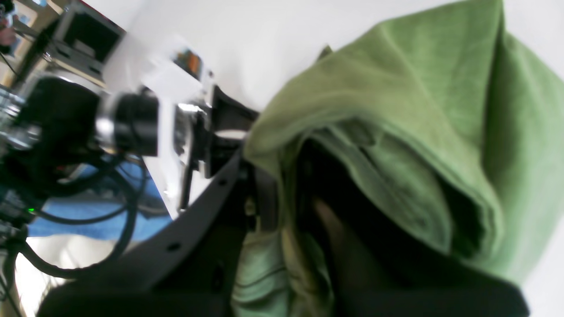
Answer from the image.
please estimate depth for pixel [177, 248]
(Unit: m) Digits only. 0.057
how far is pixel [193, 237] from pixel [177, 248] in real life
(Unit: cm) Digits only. 0.5
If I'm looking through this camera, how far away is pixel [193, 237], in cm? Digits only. 6.0
